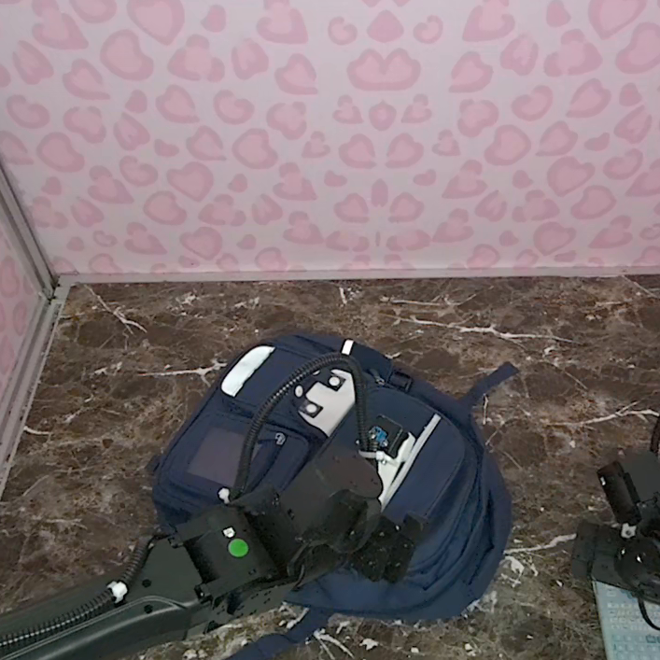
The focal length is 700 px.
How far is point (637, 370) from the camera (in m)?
1.10
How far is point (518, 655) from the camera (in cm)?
83.0
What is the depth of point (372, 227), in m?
1.19
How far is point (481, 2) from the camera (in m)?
0.92
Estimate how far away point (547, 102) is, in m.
1.02
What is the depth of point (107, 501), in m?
0.96
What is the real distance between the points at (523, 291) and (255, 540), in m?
0.79
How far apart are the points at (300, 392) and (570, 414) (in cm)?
41.8
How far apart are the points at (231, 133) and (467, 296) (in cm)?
47.5
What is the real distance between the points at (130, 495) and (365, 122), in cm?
63.7
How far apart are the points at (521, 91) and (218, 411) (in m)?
0.63
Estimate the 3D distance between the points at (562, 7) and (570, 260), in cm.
46.6
